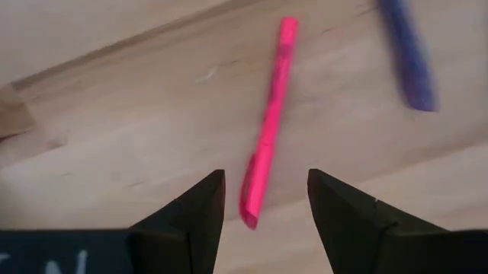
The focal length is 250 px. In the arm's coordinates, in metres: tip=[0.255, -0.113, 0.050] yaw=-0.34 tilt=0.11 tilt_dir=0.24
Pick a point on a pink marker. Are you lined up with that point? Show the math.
Pink marker: at (255, 183)
Spot straight below the gripper: (253, 142)
Gap right in the picture ≈ 0.000 m
Gap up in the picture ≈ -0.025 m
Picture right, in the arm's axes = (cos(yaw), sin(yaw)) = (cos(-0.34), sin(-0.34)) = (0.943, -0.333)
Picture up, in the arm's axes = (-sin(yaw), cos(yaw)) = (0.333, 0.943)
Move = gap right * picture right + gap up * picture up = 0.000 * (0.943, -0.333) + (-0.025) * (0.333, 0.943) = (-0.008, -0.024) m
New position = tip + move = (0.255, -0.113) + (-0.008, -0.024) = (0.247, -0.137) m
Distance to move = sqrt((-0.008)^2 + (-0.024)^2) = 0.025 m
Lined up (within 0.02 m)? 0.025 >= 0.02, so no
